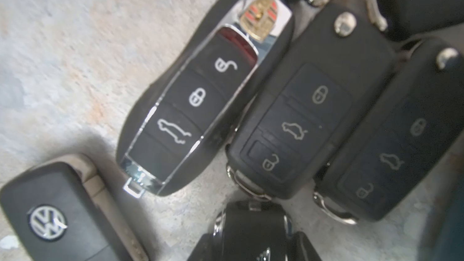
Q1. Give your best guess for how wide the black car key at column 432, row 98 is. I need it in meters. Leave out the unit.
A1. 0.030

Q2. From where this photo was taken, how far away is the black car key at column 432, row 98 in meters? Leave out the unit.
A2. 0.070

